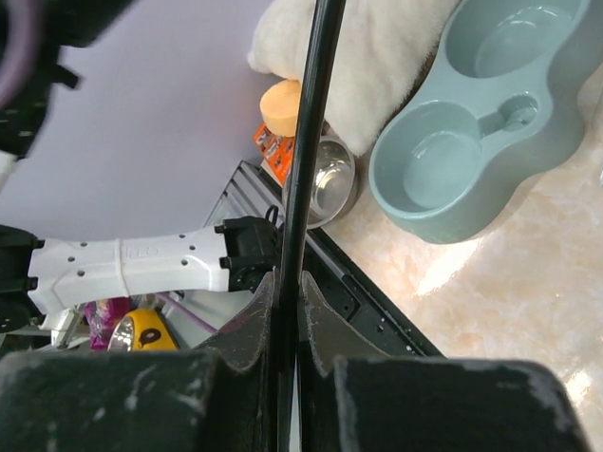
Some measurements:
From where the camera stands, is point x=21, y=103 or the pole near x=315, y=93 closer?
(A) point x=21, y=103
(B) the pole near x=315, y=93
B
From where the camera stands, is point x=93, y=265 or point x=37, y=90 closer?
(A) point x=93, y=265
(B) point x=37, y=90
B
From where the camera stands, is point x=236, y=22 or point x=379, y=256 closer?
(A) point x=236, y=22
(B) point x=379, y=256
B
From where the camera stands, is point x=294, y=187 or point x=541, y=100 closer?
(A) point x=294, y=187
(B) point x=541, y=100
A
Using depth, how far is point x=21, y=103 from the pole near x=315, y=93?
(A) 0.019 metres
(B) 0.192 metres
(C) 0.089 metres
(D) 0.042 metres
B
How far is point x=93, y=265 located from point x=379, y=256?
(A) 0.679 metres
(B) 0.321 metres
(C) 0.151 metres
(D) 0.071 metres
B
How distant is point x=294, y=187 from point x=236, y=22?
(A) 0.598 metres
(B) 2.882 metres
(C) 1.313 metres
A
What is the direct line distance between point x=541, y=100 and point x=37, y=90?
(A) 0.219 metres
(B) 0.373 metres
B
